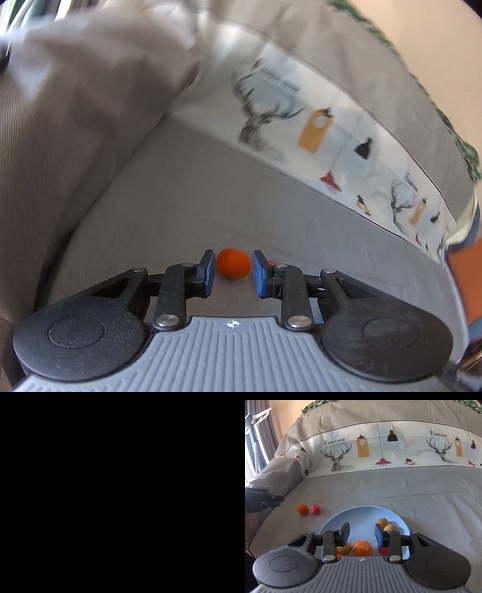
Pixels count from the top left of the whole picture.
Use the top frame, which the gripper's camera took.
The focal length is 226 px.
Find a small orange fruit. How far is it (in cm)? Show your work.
Pixel: (233, 264)
Endpoints: (231, 279), (235, 248)
Span in the image = √((235 − 231)² + (279 − 248)²) = 31 px
Physical span ≈ 3.4 cm
Distance from the camera = focal length × physical span ÷ span in the image = 226 × 3.4 ÷ 31 = 24.8 cm
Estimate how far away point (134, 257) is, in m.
0.198
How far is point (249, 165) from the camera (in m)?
0.421
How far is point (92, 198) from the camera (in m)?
0.182
